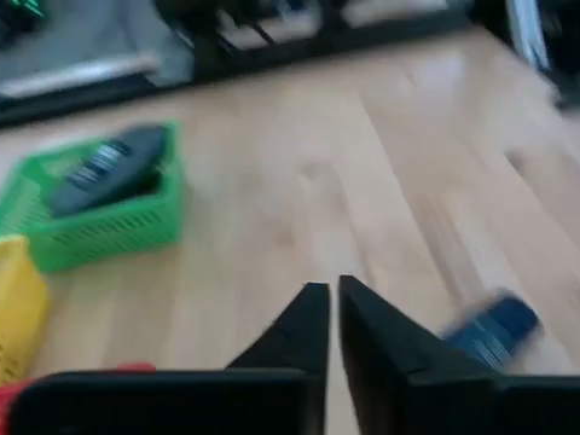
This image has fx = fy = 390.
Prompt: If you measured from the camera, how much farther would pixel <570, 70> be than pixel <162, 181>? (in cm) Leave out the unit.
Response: 20.2

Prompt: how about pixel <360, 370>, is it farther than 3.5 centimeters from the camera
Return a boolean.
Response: True

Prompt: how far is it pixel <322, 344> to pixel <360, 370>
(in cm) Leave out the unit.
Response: 1.9

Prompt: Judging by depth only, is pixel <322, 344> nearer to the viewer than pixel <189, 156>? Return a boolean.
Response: True

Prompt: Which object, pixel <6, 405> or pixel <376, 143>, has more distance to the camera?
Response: pixel <376, 143>

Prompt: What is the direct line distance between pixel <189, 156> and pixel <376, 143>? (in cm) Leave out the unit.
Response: 19.3

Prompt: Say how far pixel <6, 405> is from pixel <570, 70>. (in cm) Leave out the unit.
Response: 70.4

